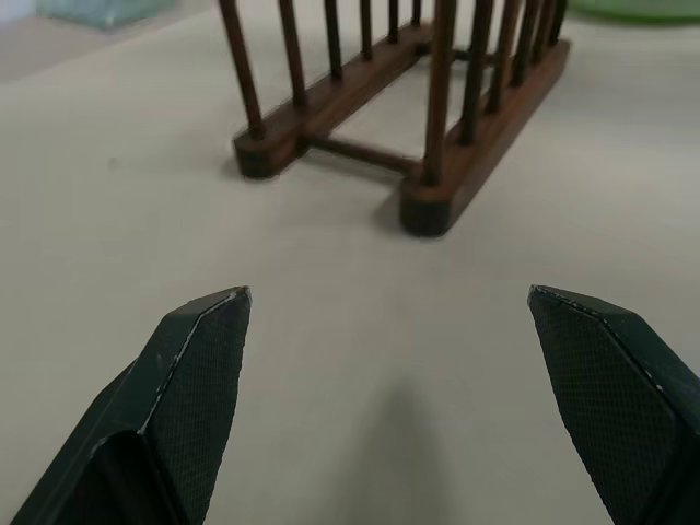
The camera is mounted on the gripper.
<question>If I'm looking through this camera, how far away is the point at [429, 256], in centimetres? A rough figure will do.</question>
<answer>about 17 centimetres</answer>
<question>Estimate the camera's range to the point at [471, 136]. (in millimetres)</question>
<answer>about 193 millimetres</answer>
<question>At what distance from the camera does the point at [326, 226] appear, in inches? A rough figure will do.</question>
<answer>about 8 inches</answer>
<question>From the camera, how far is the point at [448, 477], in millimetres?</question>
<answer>about 113 millimetres</answer>
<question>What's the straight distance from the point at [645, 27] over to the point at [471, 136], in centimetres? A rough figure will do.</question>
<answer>about 27 centimetres</answer>
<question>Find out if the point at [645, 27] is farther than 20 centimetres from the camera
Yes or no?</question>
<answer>yes</answer>
